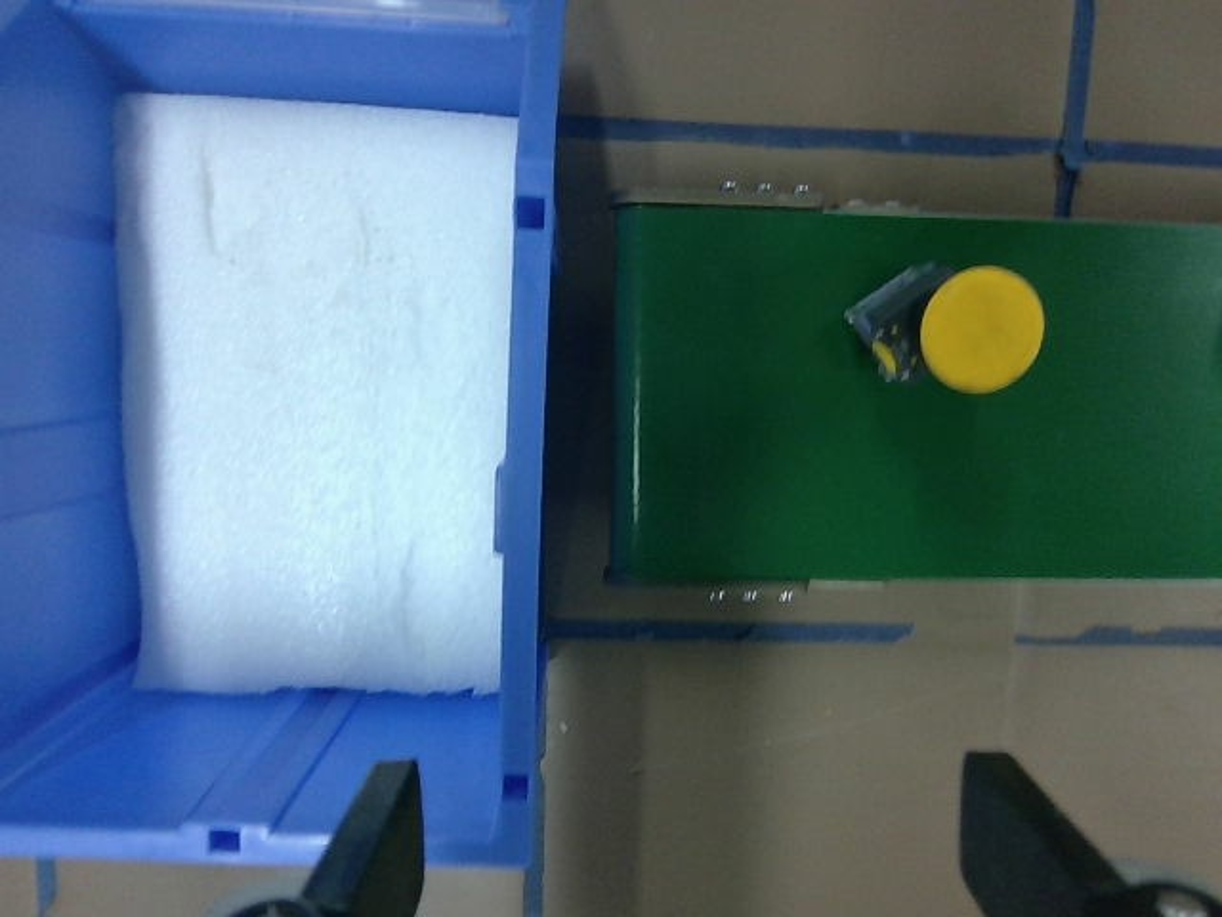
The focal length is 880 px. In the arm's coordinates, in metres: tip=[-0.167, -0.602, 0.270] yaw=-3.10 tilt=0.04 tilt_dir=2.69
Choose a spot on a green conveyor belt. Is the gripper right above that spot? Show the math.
Green conveyor belt: at (774, 463)
Spot straight below the gripper: (630, 546)
Error right in the image ≈ 0.057 m
Error up in the image ≈ 0.032 m
Image right, in the arm's axes = (cos(yaw), sin(yaw)) = (cos(-3.10), sin(-3.10)) = (-0.999, -0.042)
Image up, in the arm's axes = (-sin(yaw), cos(yaw)) = (0.042, -0.999)
Move = error right × image right + error up × image up = 0.057 × (-0.999, -0.042) + 0.032 × (0.042, -0.999) = (-0.056, -0.034) m
New position = tip + move = (-0.167, -0.602) + (-0.056, -0.034) = (-0.223, -0.636) m
Length of the move = √((-0.056)² + (-0.034)²) = 0.066 m
Lined up (within 0.02 m)? 0.066 ≥ 0.02, so no
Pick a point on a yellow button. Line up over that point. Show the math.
Yellow button: at (982, 325)
Spot straight below the gripper: (630, 546)
Error right in the image ≈ 0.123 m
Error up in the image ≈ 0.084 m
Image right, in the arm's axes = (cos(yaw), sin(yaw)) = (cos(-3.10), sin(-3.10)) = (-0.999, -0.042)
Image up, in the arm's axes = (-sin(yaw), cos(yaw)) = (0.042, -0.999)
Move = error right × image right + error up × image up = 0.123 × (-0.999, -0.042) + 0.084 × (0.042, -0.999) = (-0.119, -0.089) m
New position = tip + move = (-0.167, -0.602) + (-0.119, -0.089) = (-0.286, -0.691) m
Length of the move = √((-0.119)² + (-0.089)²) = 0.149 m
Already lined up (within 0.02 m)? 0.149 ≥ 0.02, so no
